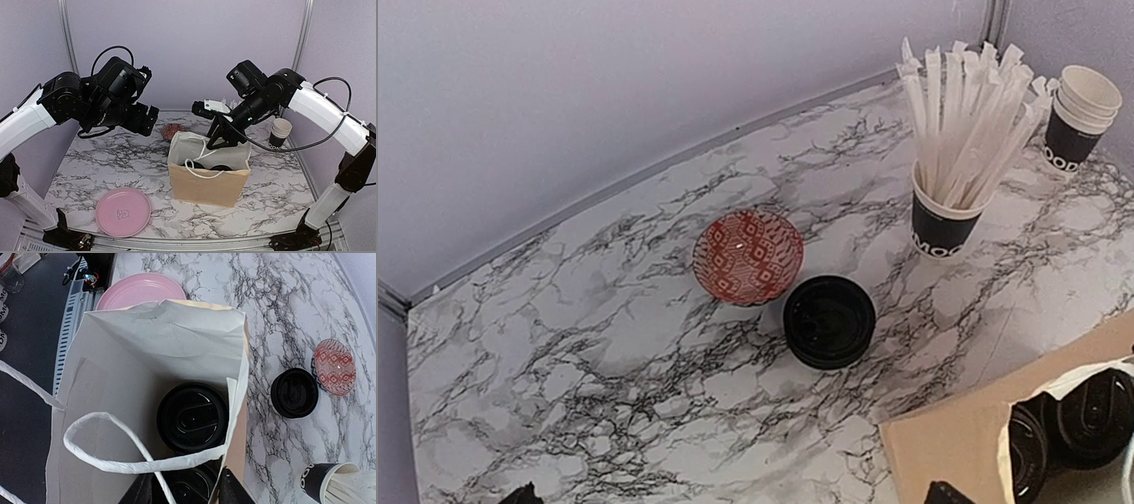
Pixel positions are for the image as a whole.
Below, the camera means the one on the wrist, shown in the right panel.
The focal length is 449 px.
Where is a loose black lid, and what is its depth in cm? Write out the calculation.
Location: (828, 322)
Endpoints: (828, 275), (828, 370)
Apparent size = 370 − 275 = 95 px
Real size ≈ 9.4 cm
Distance = focal length × real size ÷ apparent size = 449 × 9.4 ÷ 95 = 44.4 cm
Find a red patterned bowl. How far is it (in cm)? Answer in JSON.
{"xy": [746, 257], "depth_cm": 52.0}
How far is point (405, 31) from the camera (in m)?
0.358
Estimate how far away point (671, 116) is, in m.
0.611
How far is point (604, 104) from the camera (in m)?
0.553
